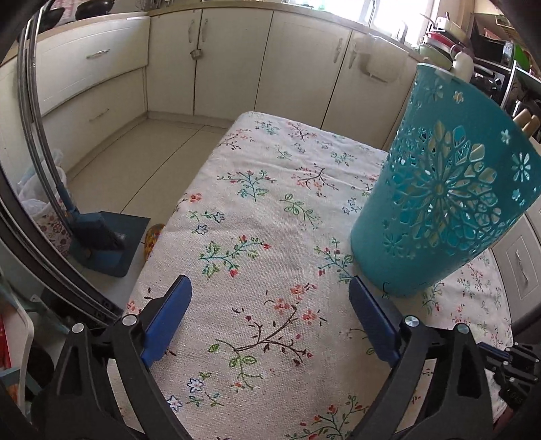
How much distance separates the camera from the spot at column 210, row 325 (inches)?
About 4.4 inches

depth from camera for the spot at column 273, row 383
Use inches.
About 3.7 inches

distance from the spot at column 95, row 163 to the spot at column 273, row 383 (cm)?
About 121.4 centimetres

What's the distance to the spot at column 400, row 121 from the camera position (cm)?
About 84.4 centimetres

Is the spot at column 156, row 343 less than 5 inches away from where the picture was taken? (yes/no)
Yes

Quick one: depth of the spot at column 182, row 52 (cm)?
About 78.0 centimetres

